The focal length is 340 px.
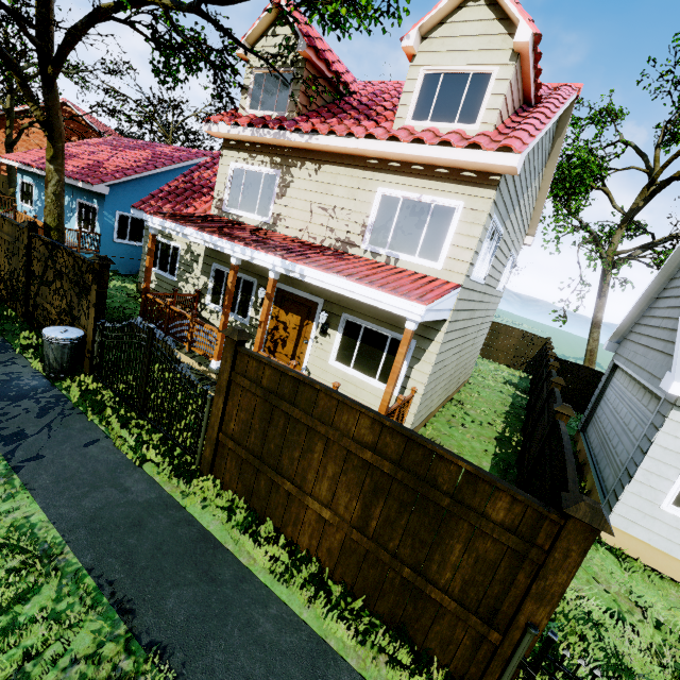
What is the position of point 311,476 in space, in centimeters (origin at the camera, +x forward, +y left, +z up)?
(439, 36, -176)

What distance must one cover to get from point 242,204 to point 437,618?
402 inches

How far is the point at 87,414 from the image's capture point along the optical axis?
6.20m

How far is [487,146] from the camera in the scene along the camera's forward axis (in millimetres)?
6168

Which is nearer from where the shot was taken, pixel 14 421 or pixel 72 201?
pixel 14 421

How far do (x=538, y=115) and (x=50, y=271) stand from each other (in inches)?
439

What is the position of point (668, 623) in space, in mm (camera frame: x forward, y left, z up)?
(5238, -5066, -4363)

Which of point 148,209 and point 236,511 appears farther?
point 148,209

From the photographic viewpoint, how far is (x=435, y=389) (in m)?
8.73

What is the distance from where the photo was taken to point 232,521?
4613 millimetres

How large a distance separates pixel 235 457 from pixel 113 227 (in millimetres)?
15489

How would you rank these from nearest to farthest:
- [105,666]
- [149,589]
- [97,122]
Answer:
[105,666] < [149,589] < [97,122]

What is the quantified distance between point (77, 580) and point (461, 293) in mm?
7401

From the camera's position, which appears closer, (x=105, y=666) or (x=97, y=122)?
(x=105, y=666)

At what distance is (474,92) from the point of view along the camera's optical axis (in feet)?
21.8

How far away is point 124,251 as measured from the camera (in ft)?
54.1

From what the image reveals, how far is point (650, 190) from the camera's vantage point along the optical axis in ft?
56.9

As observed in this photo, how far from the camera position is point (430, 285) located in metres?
6.60

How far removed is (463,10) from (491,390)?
12.5 m

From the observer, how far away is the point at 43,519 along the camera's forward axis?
415cm

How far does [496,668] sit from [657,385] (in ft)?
20.7

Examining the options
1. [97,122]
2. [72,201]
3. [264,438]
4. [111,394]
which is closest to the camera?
[264,438]

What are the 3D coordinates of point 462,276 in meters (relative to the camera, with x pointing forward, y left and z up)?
(6.99, -2.52, 1.30)
